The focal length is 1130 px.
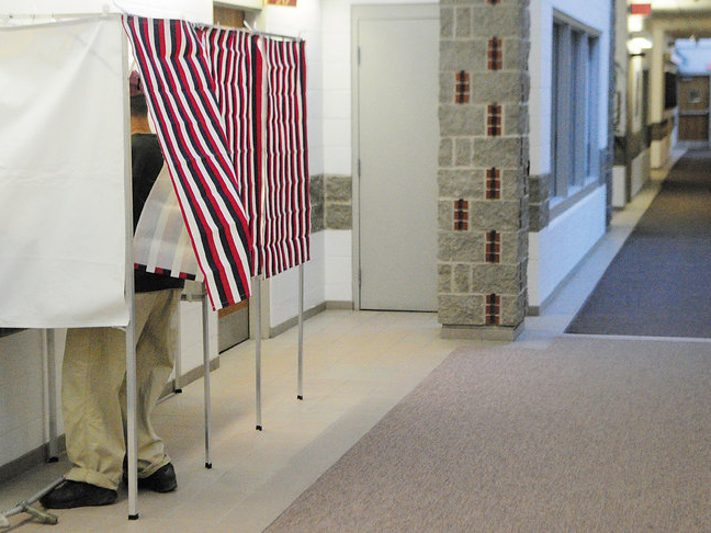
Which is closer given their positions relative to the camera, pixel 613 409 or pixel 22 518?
pixel 22 518

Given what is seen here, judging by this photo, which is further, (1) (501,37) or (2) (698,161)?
(2) (698,161)

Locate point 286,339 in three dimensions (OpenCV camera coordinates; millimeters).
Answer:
(-444, 472, 7331)

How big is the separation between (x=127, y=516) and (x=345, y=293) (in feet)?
14.5

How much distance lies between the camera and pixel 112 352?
163 inches

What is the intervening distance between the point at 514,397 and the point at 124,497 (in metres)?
2.20

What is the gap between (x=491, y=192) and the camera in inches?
273

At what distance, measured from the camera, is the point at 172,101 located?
3.91 meters

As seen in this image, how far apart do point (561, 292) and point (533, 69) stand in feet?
7.15

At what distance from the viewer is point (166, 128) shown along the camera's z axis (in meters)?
3.88

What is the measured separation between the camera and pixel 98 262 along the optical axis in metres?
3.90

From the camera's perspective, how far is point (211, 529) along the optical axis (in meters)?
3.89

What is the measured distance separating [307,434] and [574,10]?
5764 millimetres

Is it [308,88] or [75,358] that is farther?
[308,88]

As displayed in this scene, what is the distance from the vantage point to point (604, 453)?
471 centimetres

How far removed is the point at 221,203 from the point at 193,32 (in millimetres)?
618

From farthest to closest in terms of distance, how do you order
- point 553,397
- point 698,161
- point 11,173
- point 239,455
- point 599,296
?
point 698,161 → point 599,296 → point 553,397 → point 239,455 → point 11,173

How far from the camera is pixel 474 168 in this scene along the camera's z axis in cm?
694

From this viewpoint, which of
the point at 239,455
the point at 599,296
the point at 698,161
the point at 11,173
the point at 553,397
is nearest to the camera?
the point at 11,173

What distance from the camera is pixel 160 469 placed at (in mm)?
4286

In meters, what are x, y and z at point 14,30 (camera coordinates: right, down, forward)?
(-1.17, -0.81, 3.91)

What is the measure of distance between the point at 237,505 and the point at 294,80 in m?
2.05

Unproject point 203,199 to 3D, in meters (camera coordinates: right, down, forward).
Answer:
(-0.54, -0.24, 4.00)
